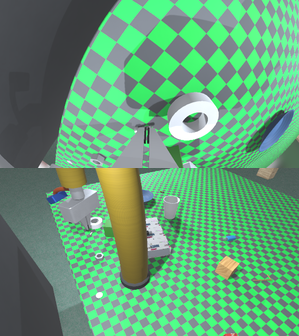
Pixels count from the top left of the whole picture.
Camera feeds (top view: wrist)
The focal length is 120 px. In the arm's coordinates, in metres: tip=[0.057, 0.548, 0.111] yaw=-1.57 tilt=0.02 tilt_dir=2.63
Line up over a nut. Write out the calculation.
Nut: pixel (97, 158)
Going straight down, the gripper lands at: (147, 118)
Gap right in the image ≈ -0.092 m
Gap up in the image ≈ -0.105 m
Image right, in the arm's axes = (cos(yaw), sin(yaw)) = (cos(-1.57), sin(-1.57)) = (0.001, -1.000)
Image up, in the arm's axes = (-sin(yaw), cos(yaw)) = (1.000, 0.001)
Move = gap right · image right + gap up · image up = -0.092 · (0.001, -1.000) + (-0.105) · (1.000, 0.001) = (-0.105, 0.092) m
Target = tip + move = (0.057, 0.548) + (-0.105, 0.092) = (-0.048, 0.640) m
Length of the move = √((-0.105)² + 0.092²) = 0.140 m
Lined up to begin with (within 0.02 m)? 0.140 ≥ 0.02, so no
